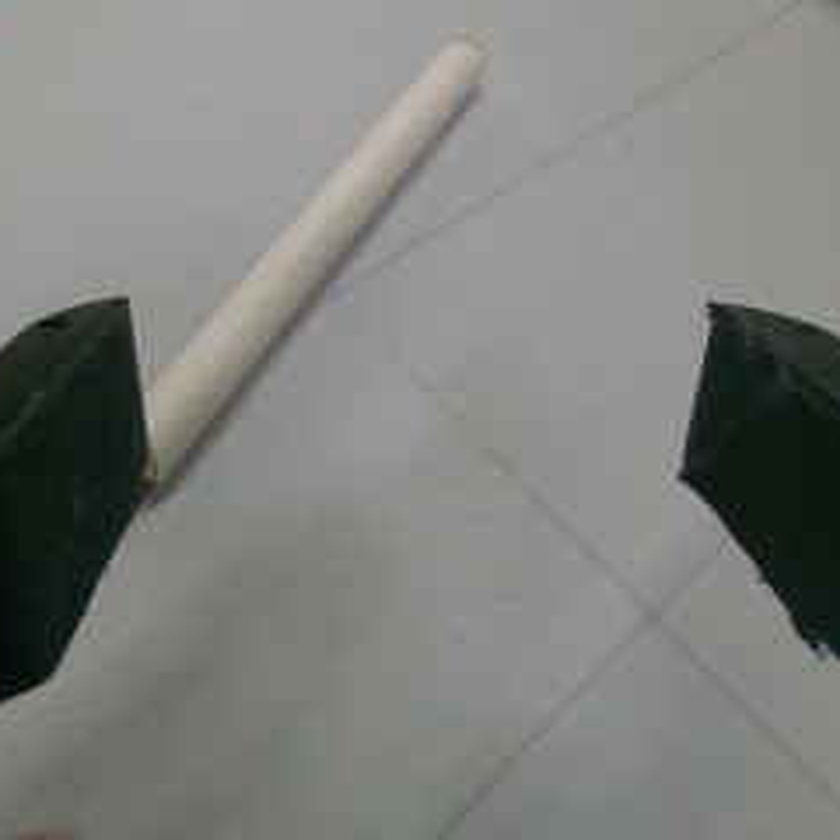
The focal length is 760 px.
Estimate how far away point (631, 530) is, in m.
0.14
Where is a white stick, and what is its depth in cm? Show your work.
Location: (194, 386)
Opposite edges: (281, 234), (328, 271)
Apparent size = sqrt((328 - 281)^2 + (271 - 234)^2) = 60 px
Physical size: about 1.2 cm
Distance from the camera = focal length * physical size / apparent size = 760 * 1.2 / 60 = 15.2 cm
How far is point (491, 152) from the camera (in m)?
0.19
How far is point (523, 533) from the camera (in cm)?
14.0
